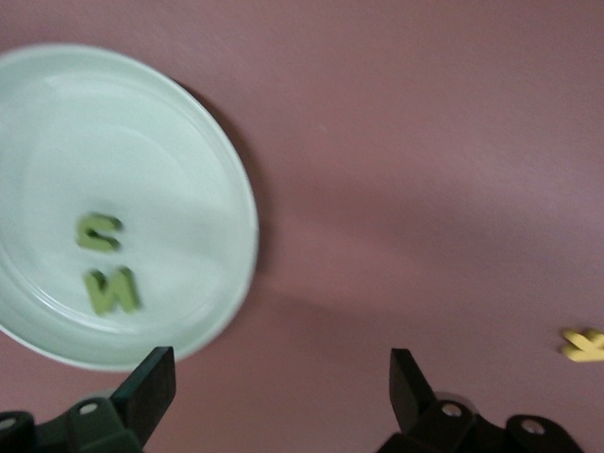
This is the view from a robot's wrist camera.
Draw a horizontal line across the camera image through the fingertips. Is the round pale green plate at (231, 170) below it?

No

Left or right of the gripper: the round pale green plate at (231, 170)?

Left

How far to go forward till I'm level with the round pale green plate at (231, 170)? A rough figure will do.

0.06 metres

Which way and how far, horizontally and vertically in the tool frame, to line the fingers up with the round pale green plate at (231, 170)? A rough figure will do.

Left 0.03 metres, then up 0.09 metres

